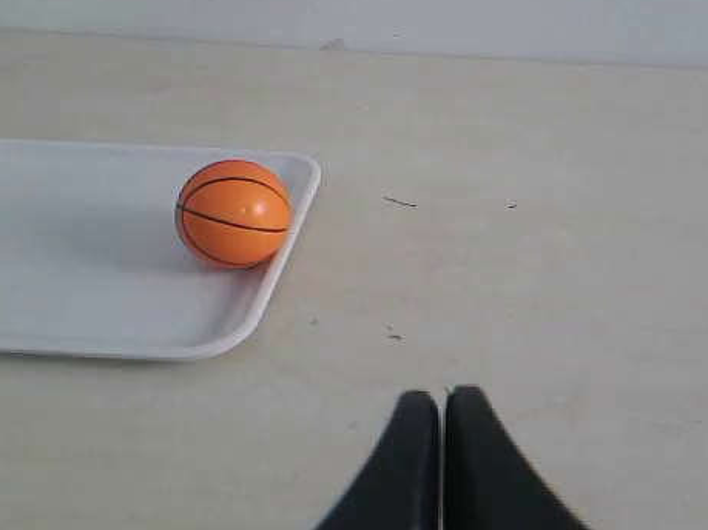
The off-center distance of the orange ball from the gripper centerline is 103 mm left.
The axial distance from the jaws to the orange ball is 272 mm.
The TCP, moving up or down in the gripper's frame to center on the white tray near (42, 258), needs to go 89 mm down.
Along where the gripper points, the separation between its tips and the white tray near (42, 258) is 310 mm.
